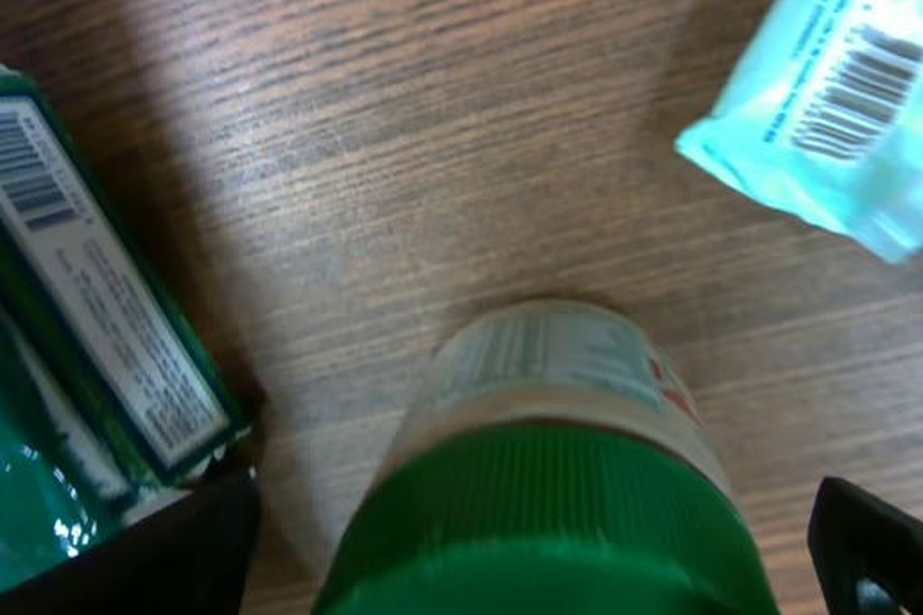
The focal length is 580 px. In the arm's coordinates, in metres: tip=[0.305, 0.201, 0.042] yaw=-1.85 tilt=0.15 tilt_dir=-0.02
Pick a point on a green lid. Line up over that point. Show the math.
Green lid: pixel (542, 519)
Spot straight below the gripper: (542, 370)
Gap right in the picture ≈ 0.003 m
Gap up in the picture ≈ 0.020 m, ignoring height (the point only appears below the landing spot because of the viewpoint)
Picture right, in the arm's axes = (cos(yaw), sin(yaw)) = (cos(-1.85), sin(-1.85)) = (-0.276, -0.961)
Picture up, in the arm's axes = (-sin(yaw), cos(yaw)) = (0.961, -0.276)
Move = gap right × picture right + gap up × picture up = 0.003 × (-0.276, -0.961) + 0.020 × (0.961, -0.276) = (0.018, -0.008) m
New position = tip + move = (0.305, 0.201) + (0.018, -0.008) = (0.323, 0.193) m
Length of the move = √(0.018² + (-0.008)²) = 0.01970 m
Lined up already (within 0.02 m)? 0.01970 < 0.02, so yes
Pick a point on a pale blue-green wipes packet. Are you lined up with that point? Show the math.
Pale blue-green wipes packet: pixel (900, 85)
Spot straight below the gripper: (542, 370)
Gap right in the picture ≈ 0.062 m
Gap up in the picture ≈ 0.067 m
Picture right, in the arm's axes = (cos(yaw), sin(yaw)) = (cos(-1.85), sin(-1.85)) = (-0.276, -0.961)
Picture up, in the arm's axes = (-sin(yaw), cos(yaw)) = (0.961, -0.276)
Move = gap right × picture right + gap up × picture up = 0.062 × (-0.276, -0.961) + 0.067 × (0.961, -0.276) = (0.047, -0.078) m
New position = tip + move = (0.305, 0.201) + (0.047, -0.078) = (0.352, 0.123) m
Length of the move = √(0.047² + (-0.078)²) = 0.091 m
Lined up (within 0.02 m)? 0.091 ≥ 0.02, so no
